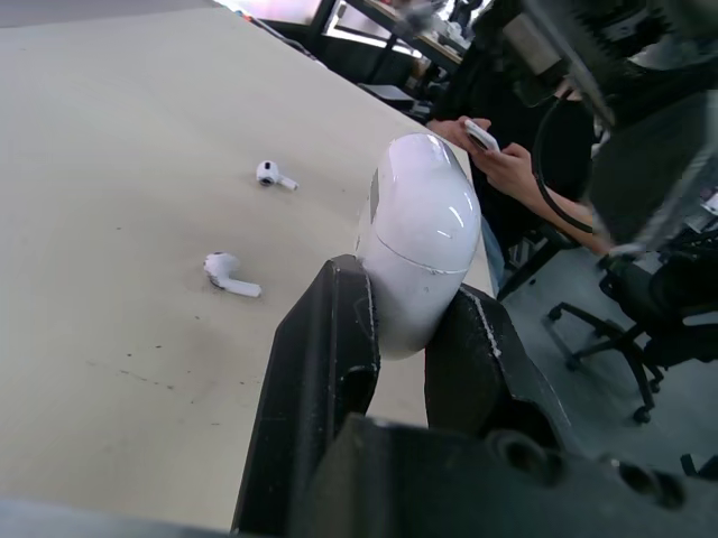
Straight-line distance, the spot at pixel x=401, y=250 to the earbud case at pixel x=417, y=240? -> Approx. 0.3cm.
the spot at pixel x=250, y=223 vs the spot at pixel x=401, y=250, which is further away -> The spot at pixel x=250, y=223.
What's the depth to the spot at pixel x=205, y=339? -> Approx. 19.5cm.
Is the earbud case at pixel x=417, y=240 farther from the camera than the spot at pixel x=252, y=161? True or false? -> False.
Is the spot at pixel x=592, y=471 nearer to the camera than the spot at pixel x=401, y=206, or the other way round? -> The spot at pixel x=592, y=471.
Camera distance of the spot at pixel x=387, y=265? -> Approx. 7.7cm.
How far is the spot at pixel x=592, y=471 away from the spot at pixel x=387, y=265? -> Approx. 4.2cm.
